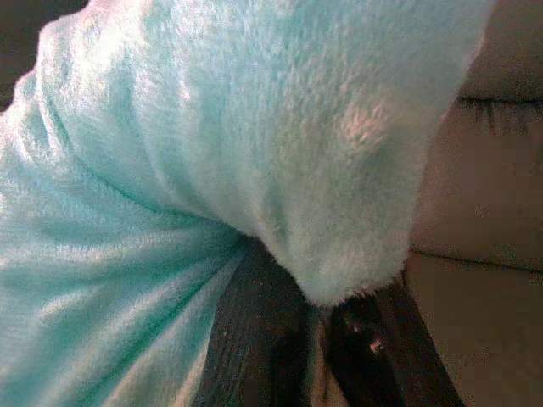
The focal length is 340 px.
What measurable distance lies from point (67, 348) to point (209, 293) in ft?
0.132

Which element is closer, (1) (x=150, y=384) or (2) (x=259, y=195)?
(2) (x=259, y=195)

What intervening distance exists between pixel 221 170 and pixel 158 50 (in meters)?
0.026

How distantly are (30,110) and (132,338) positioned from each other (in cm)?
6.9

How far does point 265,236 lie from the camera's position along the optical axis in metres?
0.066

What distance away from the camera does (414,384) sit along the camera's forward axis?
0.187 feet

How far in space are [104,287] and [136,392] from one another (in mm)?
28

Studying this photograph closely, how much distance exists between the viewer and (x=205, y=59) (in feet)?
0.197

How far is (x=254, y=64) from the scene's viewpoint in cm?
5.7

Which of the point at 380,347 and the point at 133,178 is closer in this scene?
the point at 380,347

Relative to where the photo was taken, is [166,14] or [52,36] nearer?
[166,14]

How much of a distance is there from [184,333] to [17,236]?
56 mm

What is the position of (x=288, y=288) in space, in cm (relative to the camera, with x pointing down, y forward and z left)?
(1.8, 6.8, -0.3)

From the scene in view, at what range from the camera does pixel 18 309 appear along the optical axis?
0.095 meters

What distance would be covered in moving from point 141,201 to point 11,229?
0.133ft

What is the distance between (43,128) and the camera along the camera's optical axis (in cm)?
9.5

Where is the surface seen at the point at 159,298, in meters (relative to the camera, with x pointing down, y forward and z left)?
(0.026, 0.090, 0.029)

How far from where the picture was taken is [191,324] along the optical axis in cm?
8.8

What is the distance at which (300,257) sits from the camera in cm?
6.3

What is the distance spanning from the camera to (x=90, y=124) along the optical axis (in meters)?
0.081

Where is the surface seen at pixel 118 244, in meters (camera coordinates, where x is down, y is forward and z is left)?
(0.012, 0.091, 0.041)
